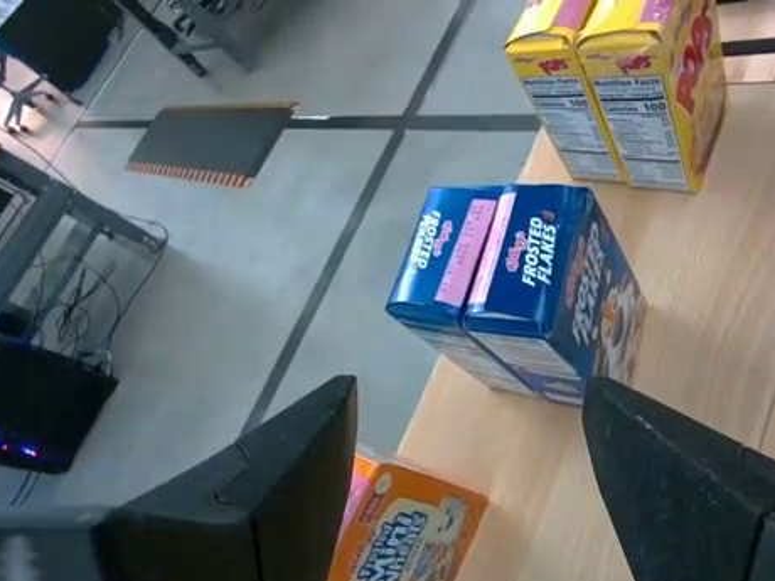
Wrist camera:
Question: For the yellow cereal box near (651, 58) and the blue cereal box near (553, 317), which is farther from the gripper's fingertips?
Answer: The yellow cereal box

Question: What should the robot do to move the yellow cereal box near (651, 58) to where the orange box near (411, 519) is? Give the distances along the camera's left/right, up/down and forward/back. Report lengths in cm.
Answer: 11.2 centimeters to the left, 21.7 centimeters down, 0.1 centimeters forward

